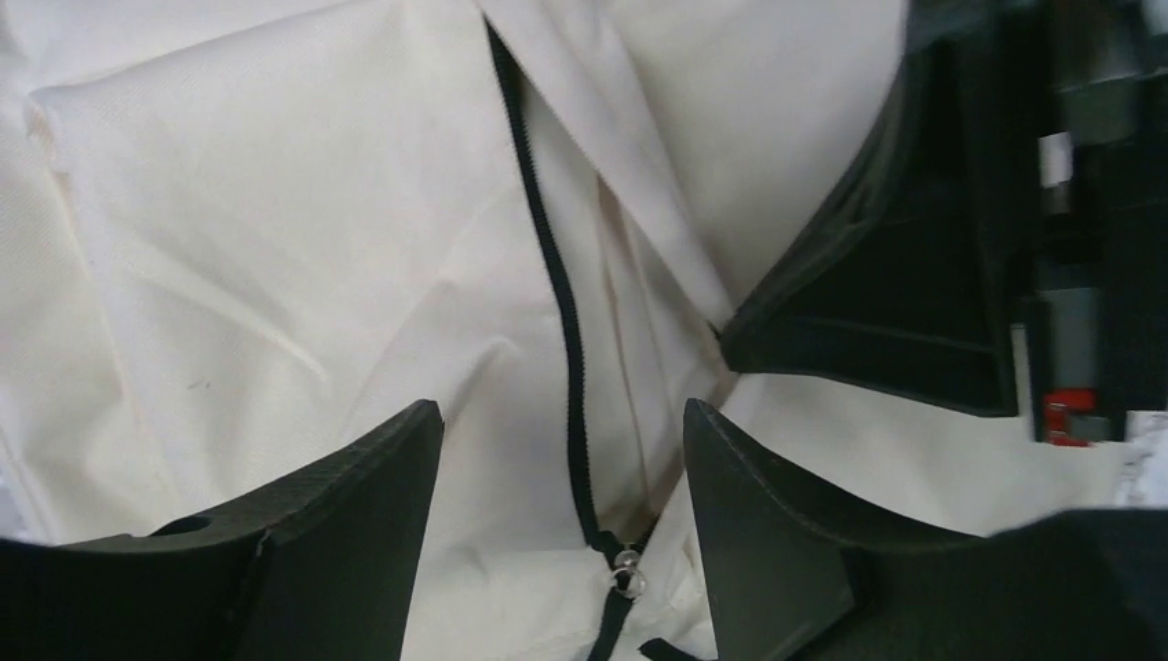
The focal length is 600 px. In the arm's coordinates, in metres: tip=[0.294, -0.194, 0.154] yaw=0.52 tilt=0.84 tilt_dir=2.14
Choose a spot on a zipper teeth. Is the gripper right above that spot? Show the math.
Zipper teeth: at (504, 62)
Where the gripper would land: (575, 385)
Gap right in the image ≈ -0.025 m
Gap up in the image ≈ 0.110 m
Image right, in the arm's axes = (cos(yaw), sin(yaw)) = (cos(0.52), sin(0.52)) = (0.868, 0.497)
Image up, in the arm's axes = (-sin(yaw), cos(yaw)) = (-0.497, 0.868)
Move = gap right * image right + gap up * image up = -0.025 * (0.868, 0.497) + 0.110 * (-0.497, 0.868) = (-0.076, 0.083) m
Goal = tip + move = (0.294, -0.194) + (-0.076, 0.083) = (0.218, -0.111) m
Length of the move = sqrt((-0.076)^2 + 0.083^2) = 0.113 m
Lined up (within 0.02 m)? 0.113 >= 0.02, so no
